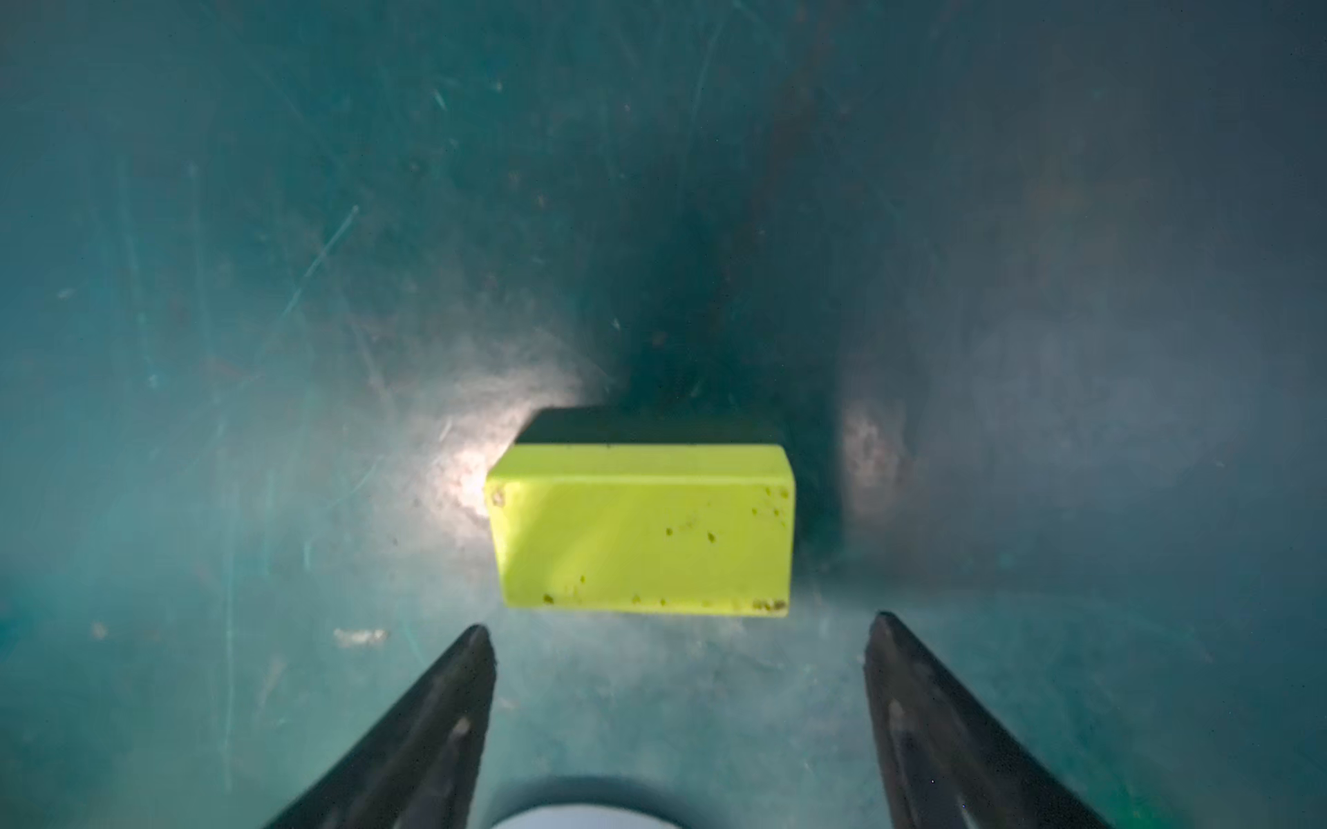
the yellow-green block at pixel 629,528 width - 3.3 cm
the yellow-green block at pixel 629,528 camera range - 9.4 cm
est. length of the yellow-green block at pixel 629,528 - 6.1 cm
